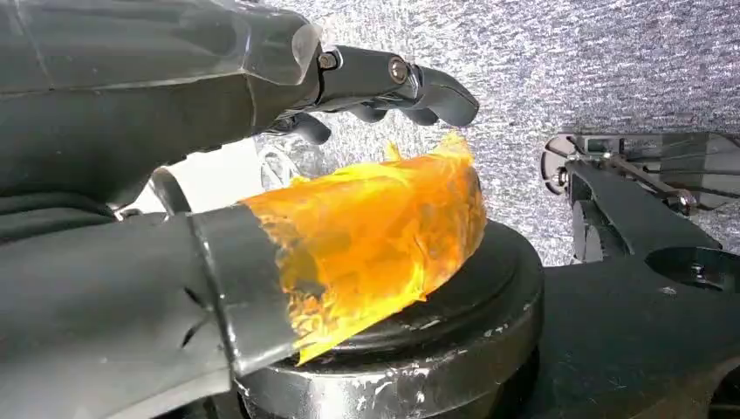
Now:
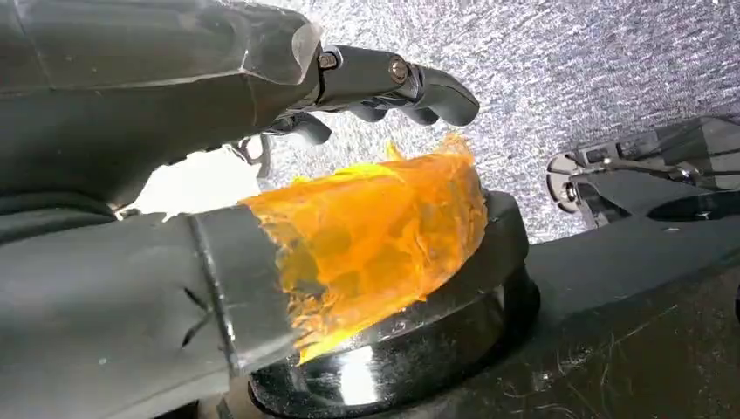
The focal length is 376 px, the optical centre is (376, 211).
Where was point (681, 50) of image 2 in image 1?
[718, 56]
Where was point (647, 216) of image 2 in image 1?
[645, 260]
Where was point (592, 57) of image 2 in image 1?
[626, 40]
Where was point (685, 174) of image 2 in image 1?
[683, 201]
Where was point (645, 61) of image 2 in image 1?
[677, 59]
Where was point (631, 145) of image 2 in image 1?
[634, 142]
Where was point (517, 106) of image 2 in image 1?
[534, 73]
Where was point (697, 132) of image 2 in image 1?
[701, 146]
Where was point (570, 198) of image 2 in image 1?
[560, 182]
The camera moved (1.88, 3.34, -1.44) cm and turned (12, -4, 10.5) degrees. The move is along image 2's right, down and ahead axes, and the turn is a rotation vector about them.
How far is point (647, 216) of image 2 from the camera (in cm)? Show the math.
In image 1: (645, 260)
Lens distortion: small
With the camera's turn undone = (645, 260) rotated by (-12, 4, -10.5) degrees = (711, 290)
Parallax in y = 290 − 216 = 74 px
Pixels from centre = 290 − 211 = 79 px
Depth = (focal length × move down − pixels from centre × move ahead) / parallax = (376 × 3.34 − 79 × (-1.44)) / 74 = (1255.84 − (-113.76)) / 74 = 1369.6 / 74 = 18.5 cm
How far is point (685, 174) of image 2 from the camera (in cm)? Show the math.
In image 1: (683, 201)
Lens distortion: small
With the camera's turn undone = (683, 201) rotated by (-12, 4, -10.5) degrees = (729, 219)
Parallax in y = 219 − 174 = 45 px
Pixels from centre = 219 − 211 = 8 px
Depth = (focal length × move down − pixels from centre × move ahead) / parallax = (376 × 3.34 − 8 × (-1.44)) / 45 = (1255.84 − (-11.52)) / 45 = 1267.36 / 45 = 28.2 cm
